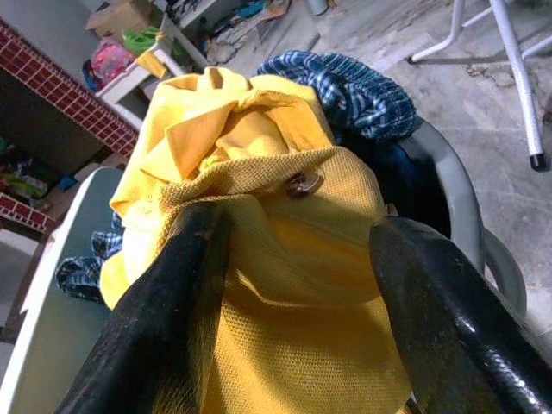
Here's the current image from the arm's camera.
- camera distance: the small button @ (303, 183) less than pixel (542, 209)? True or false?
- true
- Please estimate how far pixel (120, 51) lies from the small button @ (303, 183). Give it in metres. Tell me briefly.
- Straight-line distance, pixel (120, 51) to the small button @ (303, 183): 1.690 m.
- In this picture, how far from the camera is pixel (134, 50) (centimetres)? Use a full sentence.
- The estimated depth of pixel (134, 50) from the camera is 152.0 cm.
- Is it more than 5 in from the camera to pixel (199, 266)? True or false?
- false
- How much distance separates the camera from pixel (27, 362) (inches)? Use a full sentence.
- Relative to the camera, pixel (27, 362) sits at a depth of 11.7 in.
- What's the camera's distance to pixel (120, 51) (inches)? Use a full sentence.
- Pixel (120, 51) sits 59.3 in from the camera.
